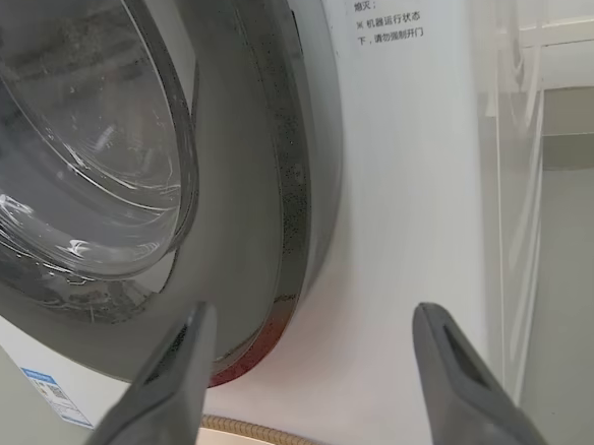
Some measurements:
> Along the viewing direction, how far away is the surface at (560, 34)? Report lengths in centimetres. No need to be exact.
105 cm
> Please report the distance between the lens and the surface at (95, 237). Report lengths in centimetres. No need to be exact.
45 cm
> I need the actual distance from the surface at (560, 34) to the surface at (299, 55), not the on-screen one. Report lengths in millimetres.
1030 mm
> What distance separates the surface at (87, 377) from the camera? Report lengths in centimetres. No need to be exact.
57 cm
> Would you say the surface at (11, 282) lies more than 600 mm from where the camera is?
no
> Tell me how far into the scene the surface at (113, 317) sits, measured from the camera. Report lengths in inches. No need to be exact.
17 in
